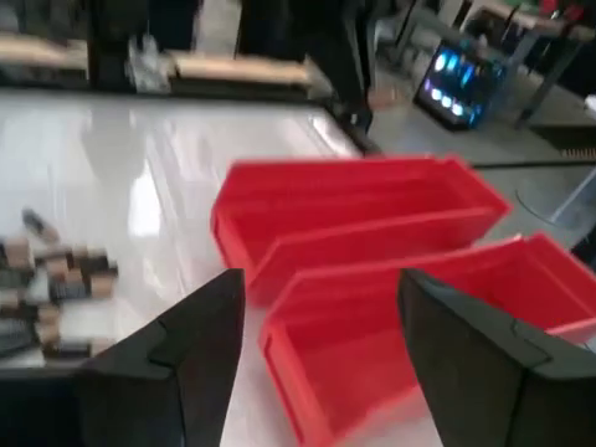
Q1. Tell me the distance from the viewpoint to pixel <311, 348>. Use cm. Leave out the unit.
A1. 34.6

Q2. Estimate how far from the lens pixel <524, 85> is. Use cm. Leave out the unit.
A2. 376.9

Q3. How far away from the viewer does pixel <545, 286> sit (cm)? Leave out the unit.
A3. 40.1

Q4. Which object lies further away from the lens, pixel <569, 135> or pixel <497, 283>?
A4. pixel <569, 135>

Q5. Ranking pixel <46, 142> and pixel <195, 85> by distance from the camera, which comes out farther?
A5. pixel <195, 85>

